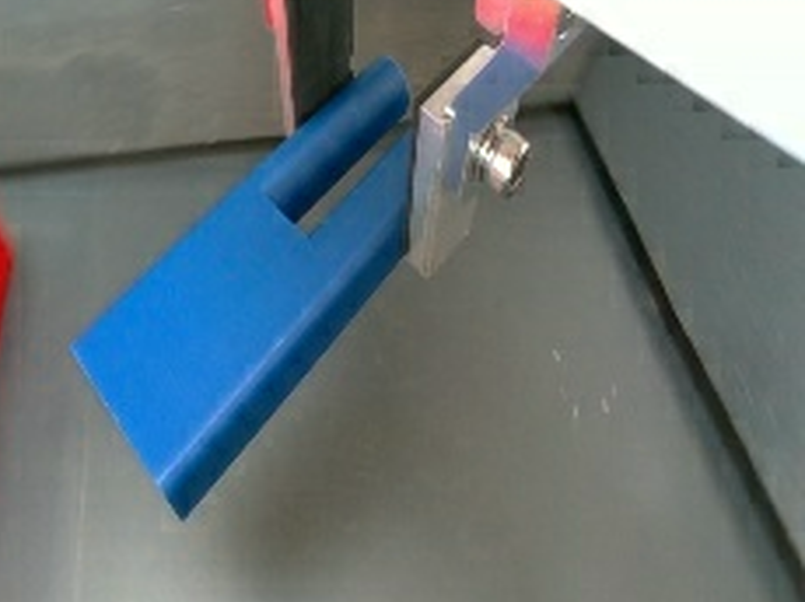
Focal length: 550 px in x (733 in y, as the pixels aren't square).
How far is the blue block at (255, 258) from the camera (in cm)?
11.9
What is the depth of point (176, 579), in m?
0.19
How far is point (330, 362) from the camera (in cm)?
23.0
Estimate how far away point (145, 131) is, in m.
0.27
